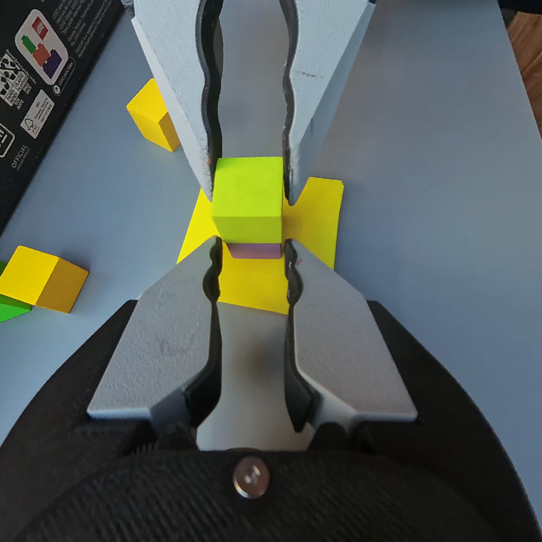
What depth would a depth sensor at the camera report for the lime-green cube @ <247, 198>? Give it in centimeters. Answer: Roughly 10.8 cm from the viewpoint.
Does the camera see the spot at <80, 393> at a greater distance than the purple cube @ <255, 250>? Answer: nope
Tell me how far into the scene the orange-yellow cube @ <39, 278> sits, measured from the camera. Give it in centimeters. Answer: Roughly 13.8 cm from the viewpoint.
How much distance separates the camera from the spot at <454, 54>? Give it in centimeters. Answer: Depth: 20.2 cm.
